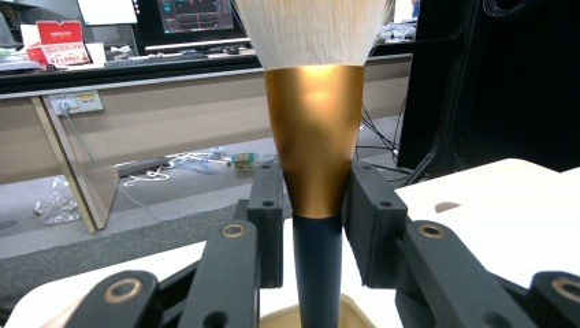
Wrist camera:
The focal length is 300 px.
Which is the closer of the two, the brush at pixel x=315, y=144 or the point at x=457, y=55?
the brush at pixel x=315, y=144
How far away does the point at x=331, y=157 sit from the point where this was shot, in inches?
3.1 in
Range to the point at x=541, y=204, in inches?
16.2 in
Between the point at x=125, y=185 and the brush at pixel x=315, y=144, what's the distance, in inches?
80.9 in
